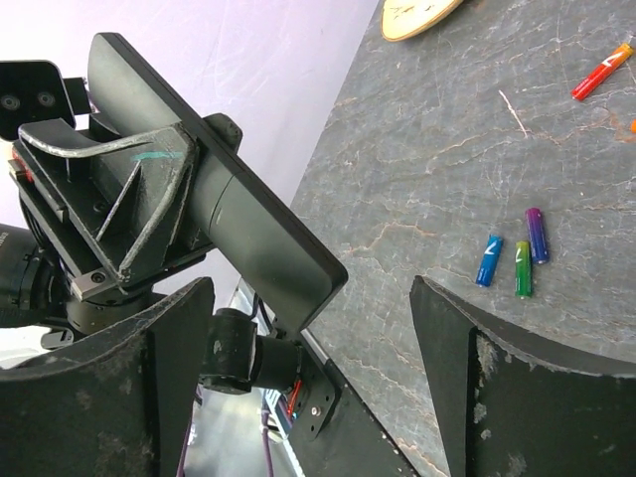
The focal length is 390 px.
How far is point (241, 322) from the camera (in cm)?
44.3
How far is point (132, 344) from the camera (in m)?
0.09
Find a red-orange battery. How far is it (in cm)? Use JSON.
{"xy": [614, 60], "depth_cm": 27.6}
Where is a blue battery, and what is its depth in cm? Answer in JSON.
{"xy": [495, 242], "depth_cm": 31.3}
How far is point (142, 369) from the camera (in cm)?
8.9
